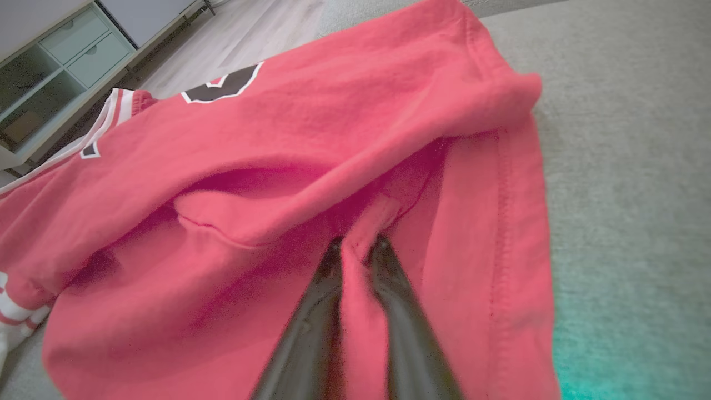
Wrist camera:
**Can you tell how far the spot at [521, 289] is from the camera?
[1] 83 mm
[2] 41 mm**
[1] 83 mm

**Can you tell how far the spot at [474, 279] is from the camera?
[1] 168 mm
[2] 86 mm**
[2] 86 mm

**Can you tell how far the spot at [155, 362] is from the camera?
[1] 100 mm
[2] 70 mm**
[1] 100 mm

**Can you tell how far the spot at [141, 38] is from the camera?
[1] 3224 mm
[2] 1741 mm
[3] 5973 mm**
[2] 1741 mm

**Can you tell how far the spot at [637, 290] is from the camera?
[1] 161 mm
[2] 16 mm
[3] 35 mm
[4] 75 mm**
[4] 75 mm

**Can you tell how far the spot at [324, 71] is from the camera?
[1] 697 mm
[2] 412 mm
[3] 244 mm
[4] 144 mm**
[4] 144 mm

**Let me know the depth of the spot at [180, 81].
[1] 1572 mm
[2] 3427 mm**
[1] 1572 mm

